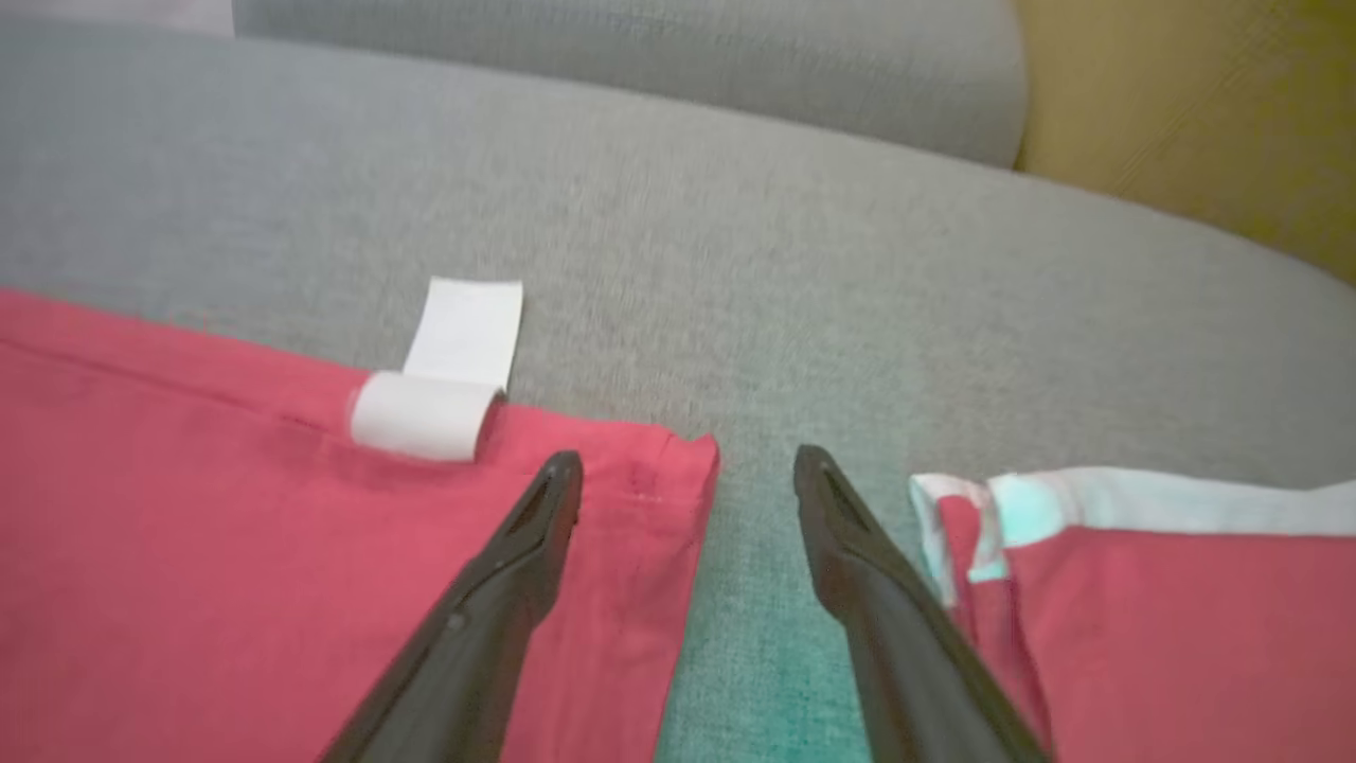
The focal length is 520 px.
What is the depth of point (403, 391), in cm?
11.9
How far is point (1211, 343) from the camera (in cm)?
19.0
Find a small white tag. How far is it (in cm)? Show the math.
Pixel: (463, 345)
Edge pixels: (420, 321), (516, 337)
Apparent size = sqrt((516 - 420)**2 + (337 - 321)**2) = 97 px
True size ~ 2.6 cm
Distance from the camera = focal length * true size / apparent size = 520 * 2.6 / 97 = 13.9 cm
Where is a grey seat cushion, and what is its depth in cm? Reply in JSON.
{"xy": [887, 303], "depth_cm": 16.7}
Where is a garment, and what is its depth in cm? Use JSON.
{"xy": [233, 549], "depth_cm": 10.0}
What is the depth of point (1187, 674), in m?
0.10
